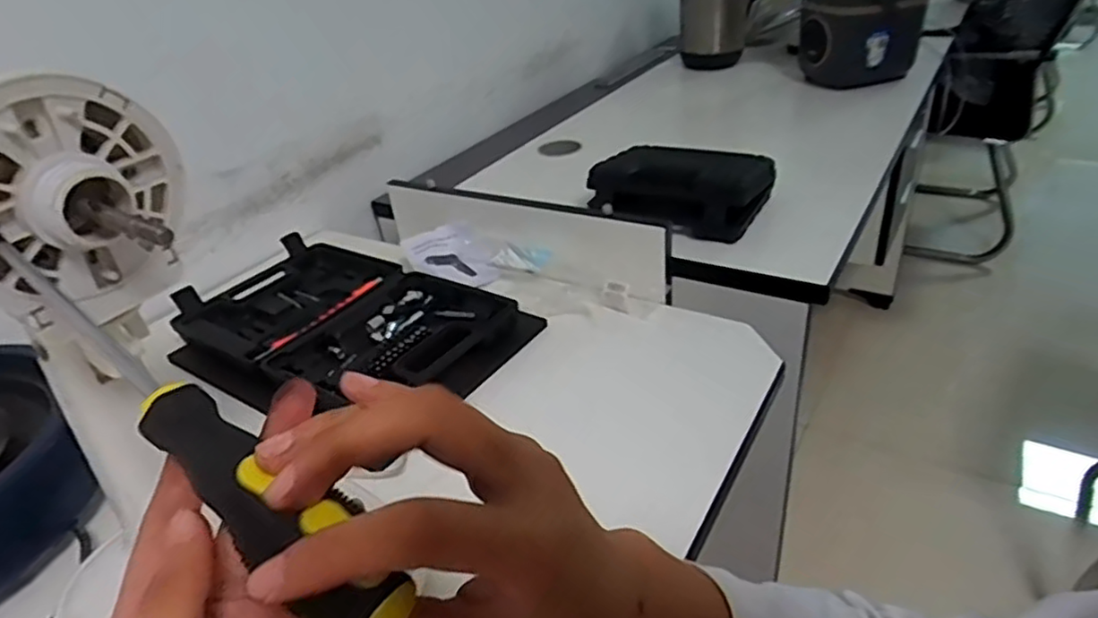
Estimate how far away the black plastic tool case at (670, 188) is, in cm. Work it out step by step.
Endpoints: (586, 182), (768, 200)
Physical span ≈ 24.4 cm
Span in pixels = √((768 − 586)² + (200 − 182)²) = 183 px
Focal length ≈ 660 px
Depth = focal length × physical span ÷ span in pixels = 660 × 24.4 ÷ 183 = 88.0 cm
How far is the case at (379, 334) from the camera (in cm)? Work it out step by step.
Endpoints: (171, 293), (484, 382)
Physical span ≈ 35.2 cm
Span in pixels = √((484 − 171)² + (382 − 293)²) = 325 px
Depth = focal length × physical span ÷ span in pixels = 660 × 35.2 ÷ 325 = 71.5 cm
